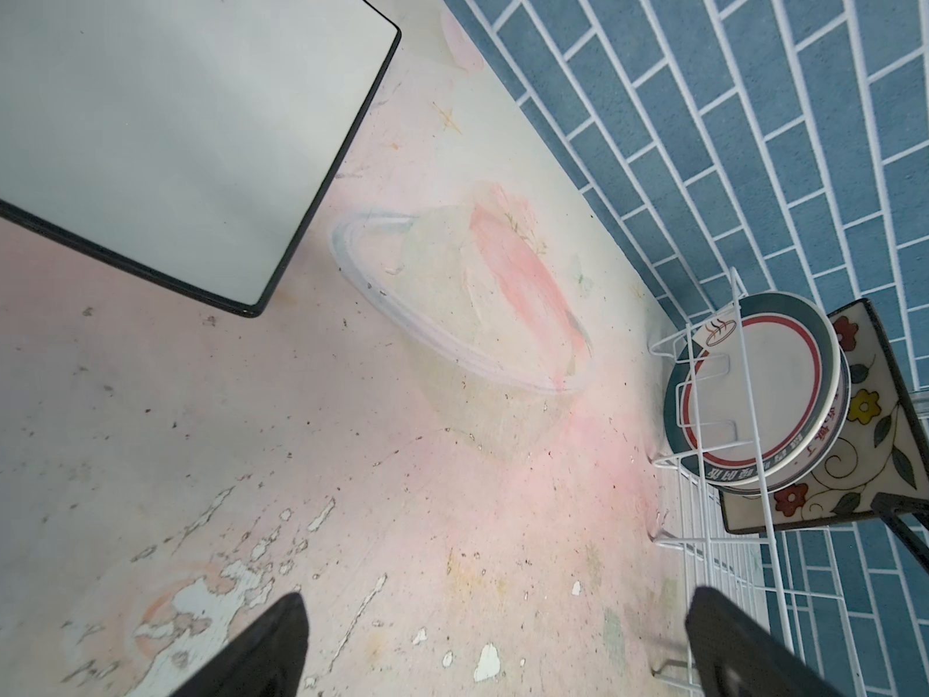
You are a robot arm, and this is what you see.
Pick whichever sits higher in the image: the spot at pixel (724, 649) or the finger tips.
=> the finger tips
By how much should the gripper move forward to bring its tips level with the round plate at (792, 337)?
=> about 28.8 cm
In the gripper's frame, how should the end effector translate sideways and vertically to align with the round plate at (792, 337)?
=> right: 28.3 cm and down: 5.3 cm
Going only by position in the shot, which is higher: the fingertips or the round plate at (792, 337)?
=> the round plate at (792, 337)
